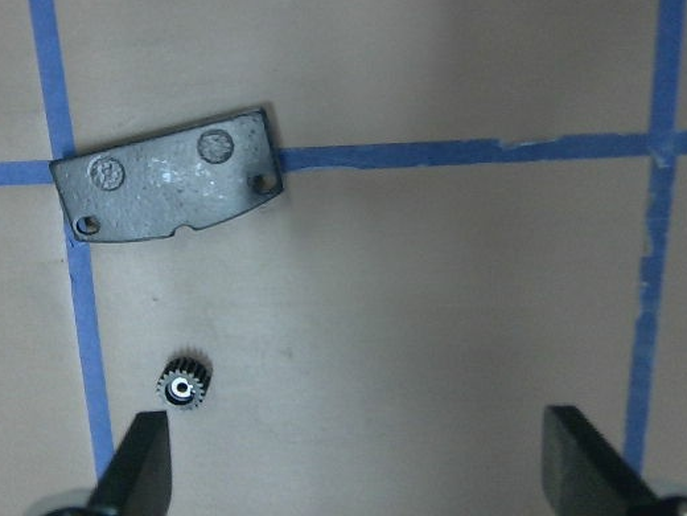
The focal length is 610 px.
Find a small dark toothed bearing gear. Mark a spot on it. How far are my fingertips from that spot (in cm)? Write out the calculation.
Where the fingertips would meet: pixel (352, 420), depth ≈ 16.0 cm
Small dark toothed bearing gear: pixel (185, 377), depth ≈ 26.5 cm
Ahead = object depth − fingertip depth = 26.5 − 16.0 = 10.5 cm
Right of the fingertips ≈ -6.4 cm
Down from the fingertips ≈ 1.9 cm
Distance = √(ahead² + right² + down²) = √(10.5² + (-6.4)² + 1.9²) = 12.4 cm
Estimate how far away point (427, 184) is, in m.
0.25
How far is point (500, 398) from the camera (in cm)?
27.1
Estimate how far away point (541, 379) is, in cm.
26.8
